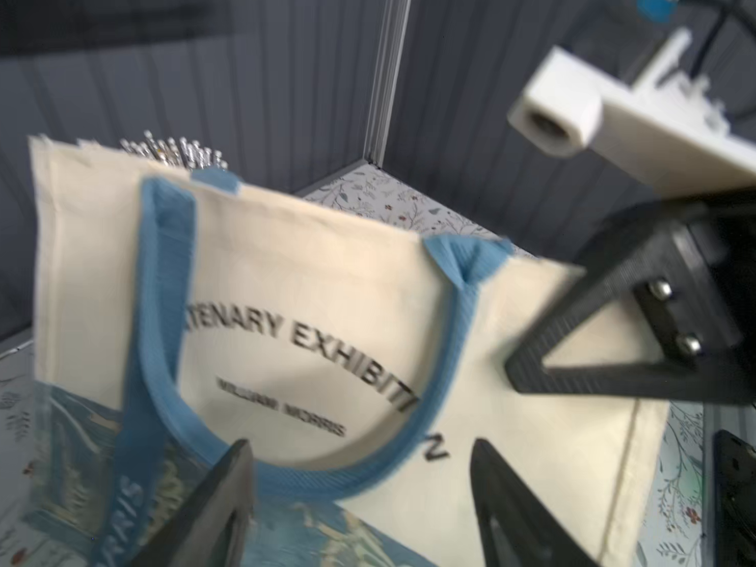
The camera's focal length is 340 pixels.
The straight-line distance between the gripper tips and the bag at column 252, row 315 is 8.8 cm.
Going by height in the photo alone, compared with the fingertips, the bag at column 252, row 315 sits higher.
